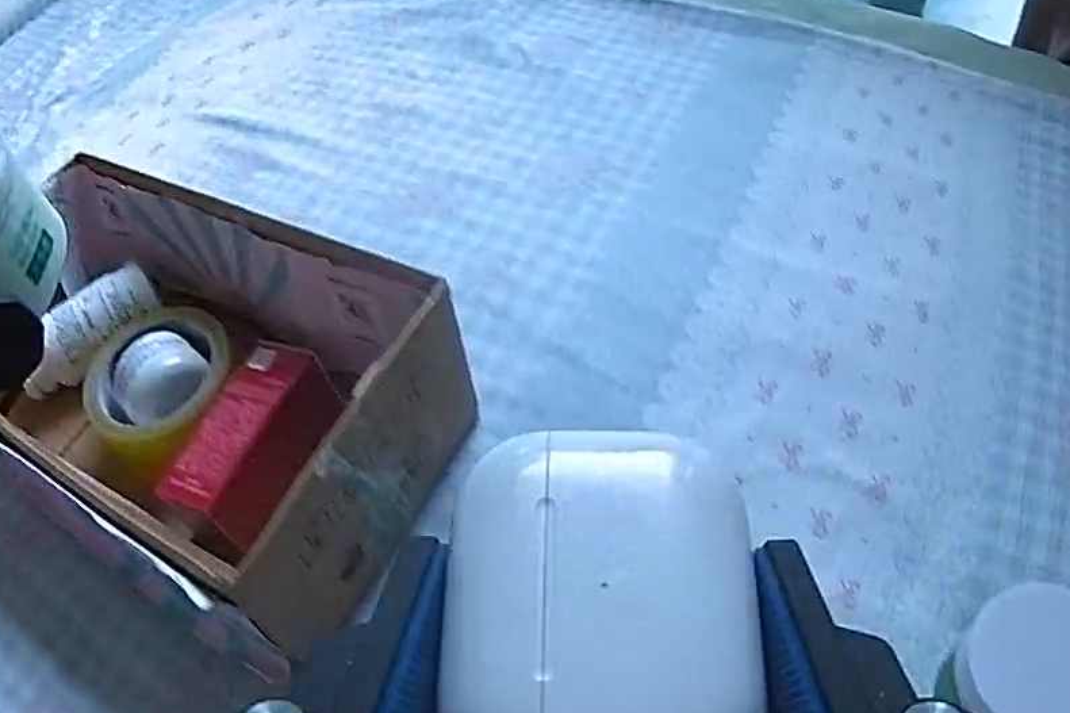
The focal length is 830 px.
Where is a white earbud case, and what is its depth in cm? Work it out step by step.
Pixel: (602, 627)
Opposite edges: (443, 628), (760, 628)
Size in pixels = 760 - 443 = 317 px
Physical size ~ 4.0 cm
Depth = focal length * physical size / size in pixels = 830 * 4.0 / 317 = 10.5 cm
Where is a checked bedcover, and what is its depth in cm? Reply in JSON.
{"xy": [866, 187], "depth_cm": 50.2}
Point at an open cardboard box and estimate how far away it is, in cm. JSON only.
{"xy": [352, 457], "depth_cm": 31.1}
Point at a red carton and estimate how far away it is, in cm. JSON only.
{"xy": [250, 437], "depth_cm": 36.1}
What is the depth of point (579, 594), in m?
0.100
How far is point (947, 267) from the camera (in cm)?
45.6
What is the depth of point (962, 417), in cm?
39.3
